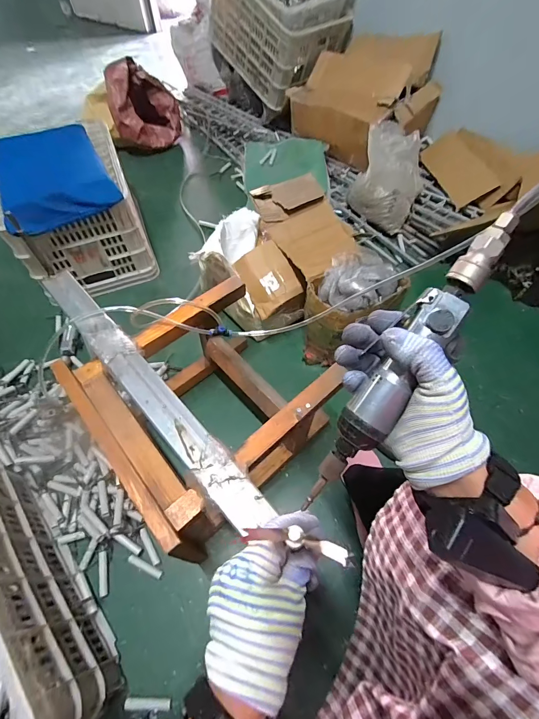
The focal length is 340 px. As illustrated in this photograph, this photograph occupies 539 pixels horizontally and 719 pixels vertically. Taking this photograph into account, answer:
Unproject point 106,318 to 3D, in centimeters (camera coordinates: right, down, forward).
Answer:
(-31.3, -7.9, 64.8)

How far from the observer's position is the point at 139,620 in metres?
0.645

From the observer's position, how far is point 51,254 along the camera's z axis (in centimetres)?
94.1

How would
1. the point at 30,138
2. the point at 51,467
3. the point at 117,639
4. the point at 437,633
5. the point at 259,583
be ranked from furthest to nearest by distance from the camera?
the point at 30,138
the point at 51,467
the point at 117,639
the point at 437,633
the point at 259,583

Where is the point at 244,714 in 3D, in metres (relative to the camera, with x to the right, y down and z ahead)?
(-0.017, 0.247, 0.235)

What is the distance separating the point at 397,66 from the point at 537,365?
3.497 ft

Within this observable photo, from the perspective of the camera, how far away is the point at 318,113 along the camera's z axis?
1.361 m

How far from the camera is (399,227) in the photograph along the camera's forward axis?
3.897 feet

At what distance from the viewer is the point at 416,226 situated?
3.882ft

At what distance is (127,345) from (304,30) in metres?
1.477

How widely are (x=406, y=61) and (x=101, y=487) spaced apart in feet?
5.080

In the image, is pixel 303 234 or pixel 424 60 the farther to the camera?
pixel 424 60

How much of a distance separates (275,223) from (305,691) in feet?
3.238

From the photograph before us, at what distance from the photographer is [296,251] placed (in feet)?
2.928

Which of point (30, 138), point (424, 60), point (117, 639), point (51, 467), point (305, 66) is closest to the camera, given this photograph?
point (117, 639)

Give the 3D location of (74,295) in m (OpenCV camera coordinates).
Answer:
(-0.393, -0.128, 0.681)

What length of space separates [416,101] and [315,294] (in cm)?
101.4

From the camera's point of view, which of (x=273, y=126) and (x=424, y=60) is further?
(x=273, y=126)

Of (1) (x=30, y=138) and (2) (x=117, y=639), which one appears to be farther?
(1) (x=30, y=138)

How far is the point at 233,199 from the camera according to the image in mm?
1351

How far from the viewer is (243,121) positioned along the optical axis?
62.88 inches

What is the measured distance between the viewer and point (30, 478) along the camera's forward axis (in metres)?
0.773

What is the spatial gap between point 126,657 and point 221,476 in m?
0.444
